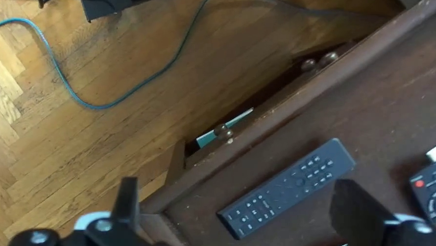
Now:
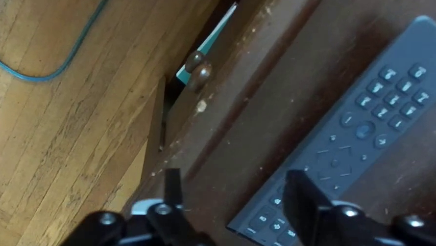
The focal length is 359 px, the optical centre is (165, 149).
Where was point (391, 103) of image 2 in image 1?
[314, 173]
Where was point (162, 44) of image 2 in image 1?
[189, 117]
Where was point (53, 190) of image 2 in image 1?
[58, 194]
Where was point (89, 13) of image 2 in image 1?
[147, 75]
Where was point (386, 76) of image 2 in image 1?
[315, 159]
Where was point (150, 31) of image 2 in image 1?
[184, 104]
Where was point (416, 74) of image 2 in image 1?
[328, 163]
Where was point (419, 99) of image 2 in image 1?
[327, 175]
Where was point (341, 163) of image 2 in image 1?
[284, 195]
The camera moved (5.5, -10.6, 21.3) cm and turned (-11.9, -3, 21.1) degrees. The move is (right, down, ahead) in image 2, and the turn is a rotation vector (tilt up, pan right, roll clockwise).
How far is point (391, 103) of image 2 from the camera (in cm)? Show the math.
Same point in image 1: (314, 173)
Lens distortion: small
Without the rotation = (314, 173) rotated by (11.9, 3, -21.1) degrees = (325, 38)
Parallax in x = 325 - 391 = -66 px
Pixels from centre = 325 - 165 = 160 px
Depth = (focal length * move right - pixels from centre * move ahead) / parallax = (359 * 5.5 - 160 * 21.3) / (-66) = (1974.5 - 3408) / (-66) = -1433.5 / (-66) = 21.7 cm
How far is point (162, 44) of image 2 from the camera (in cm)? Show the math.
Same point in image 1: (189, 117)
Lens distortion: small
Without the rotation = (189, 117) rotated by (11.9, 3, -21.1) degrees = (181, 30)
Parallax in x = 181 - 162 = 19 px
Pixels from centre = 181 - 165 = 16 px
Depth = (focal length * move right - pixels from centre * move ahead) / parallax = (359 * 5.5 - 16 * 21.3) / 19 = (1974.5 - 340.8) / 19 = 1633.7 / 19 = 86.0 cm
